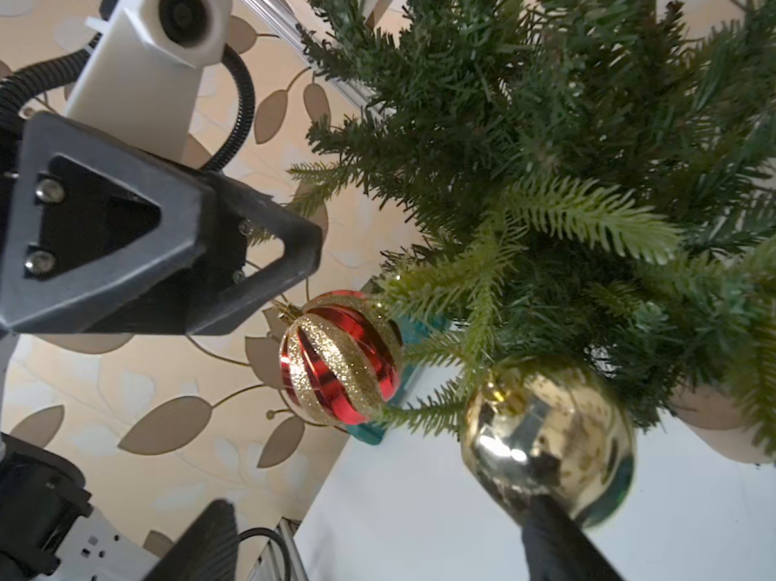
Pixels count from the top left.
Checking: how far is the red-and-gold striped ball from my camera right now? Approximately 23.0 cm
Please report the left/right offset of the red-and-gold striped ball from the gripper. Left: 1.7 cm
